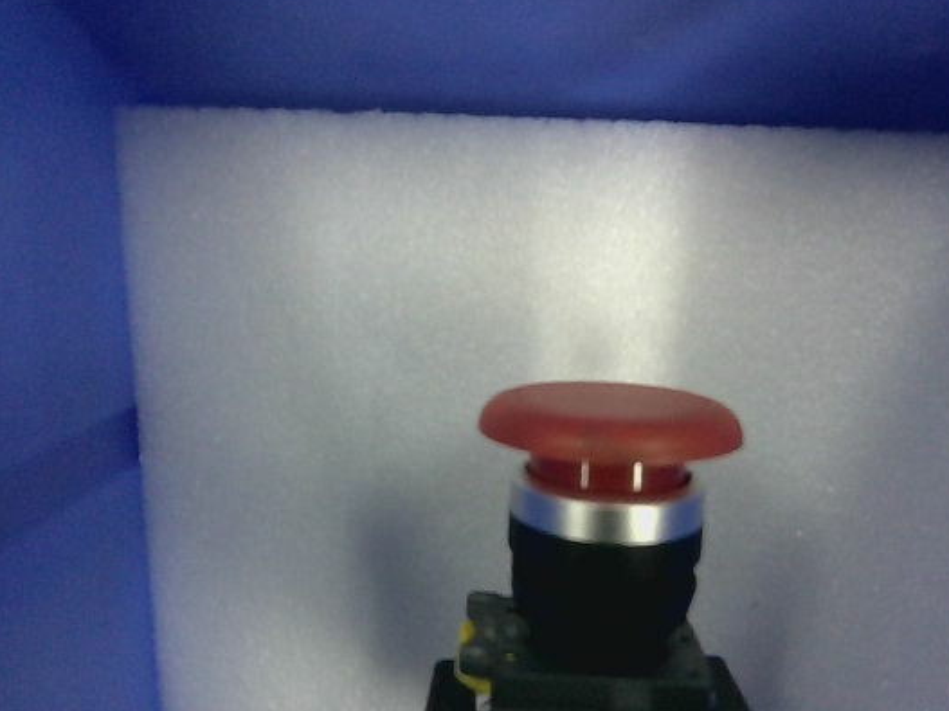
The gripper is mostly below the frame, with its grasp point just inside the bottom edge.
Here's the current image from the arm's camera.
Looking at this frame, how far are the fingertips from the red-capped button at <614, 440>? The red-capped button at <614, 440> is 65 millimeters away.
